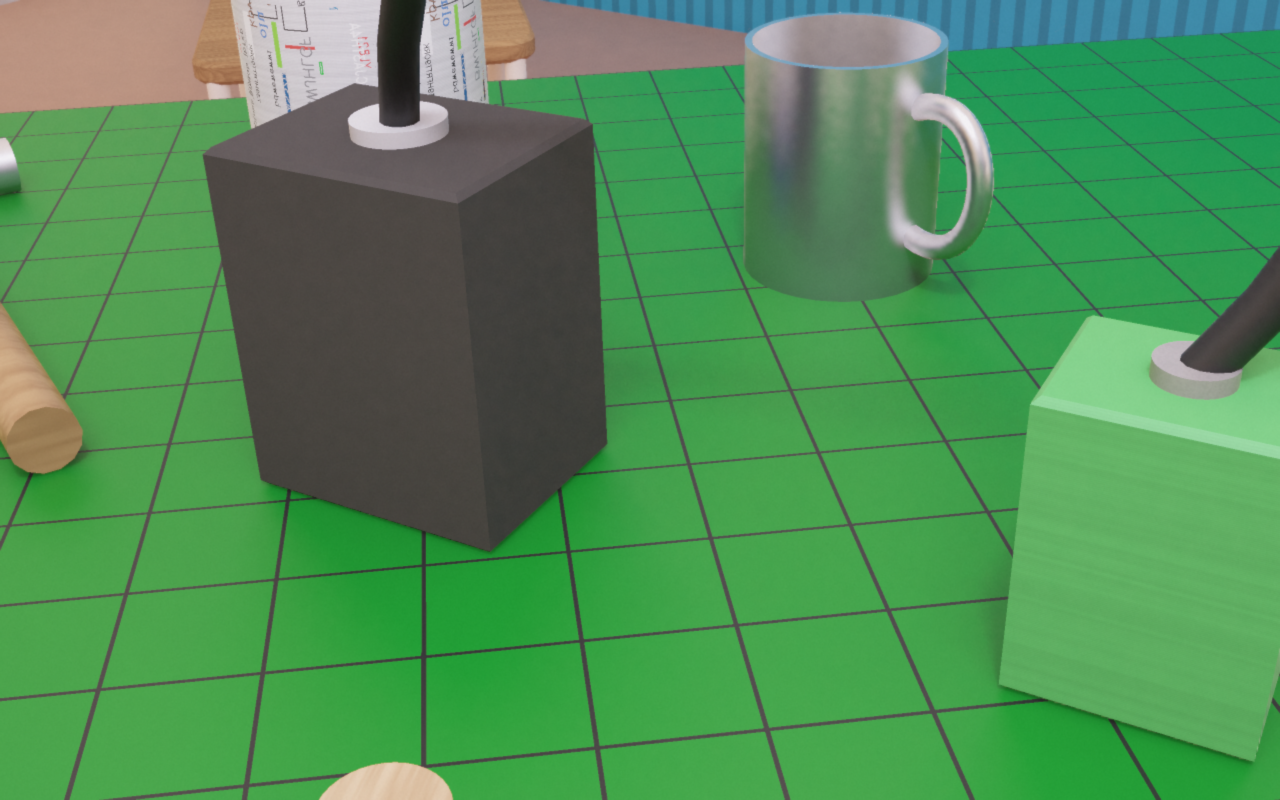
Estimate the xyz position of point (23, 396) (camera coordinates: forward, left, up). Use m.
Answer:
(0.513, 0.210, 0.001)

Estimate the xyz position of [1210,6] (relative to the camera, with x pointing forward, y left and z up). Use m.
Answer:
(2.954, -1.117, 0.770)

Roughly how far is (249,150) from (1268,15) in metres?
2.87

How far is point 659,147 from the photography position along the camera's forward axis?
78.5 cm

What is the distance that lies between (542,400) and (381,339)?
0.184ft

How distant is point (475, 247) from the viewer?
422 mm

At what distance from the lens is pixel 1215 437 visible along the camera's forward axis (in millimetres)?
344

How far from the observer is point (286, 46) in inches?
20.17

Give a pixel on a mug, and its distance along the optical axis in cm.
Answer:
[852, 156], 58.7 cm

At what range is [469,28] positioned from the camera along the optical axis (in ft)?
1.75

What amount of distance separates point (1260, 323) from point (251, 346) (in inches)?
11.66

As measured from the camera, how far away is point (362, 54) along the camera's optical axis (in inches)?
20.10

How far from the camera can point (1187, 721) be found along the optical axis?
1.249ft

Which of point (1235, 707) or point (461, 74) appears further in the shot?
point (461, 74)

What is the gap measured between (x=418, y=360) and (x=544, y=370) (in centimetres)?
4.4

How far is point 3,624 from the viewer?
444 millimetres

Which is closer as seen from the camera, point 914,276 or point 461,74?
point 461,74

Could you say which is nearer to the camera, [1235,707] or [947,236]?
[1235,707]
